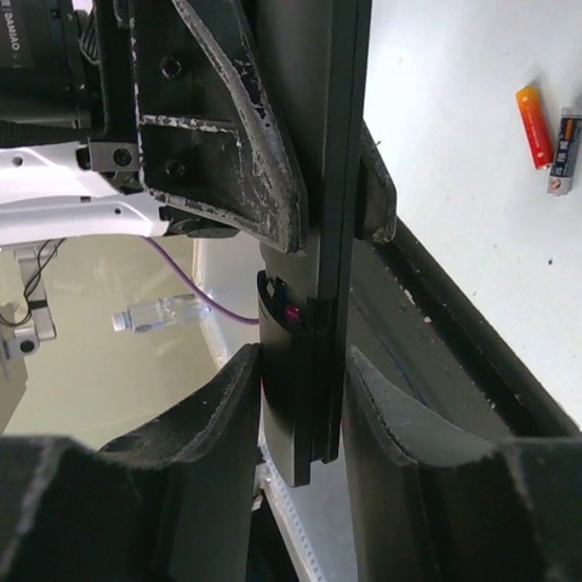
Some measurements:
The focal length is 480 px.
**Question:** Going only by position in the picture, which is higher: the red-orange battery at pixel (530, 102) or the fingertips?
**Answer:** the red-orange battery at pixel (530, 102)

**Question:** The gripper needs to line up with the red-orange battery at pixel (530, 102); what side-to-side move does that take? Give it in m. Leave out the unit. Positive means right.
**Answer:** 0.120

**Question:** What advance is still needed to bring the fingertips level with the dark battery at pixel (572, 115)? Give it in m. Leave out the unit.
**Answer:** 0.133

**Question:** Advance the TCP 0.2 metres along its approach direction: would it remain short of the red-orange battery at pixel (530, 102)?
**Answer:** no

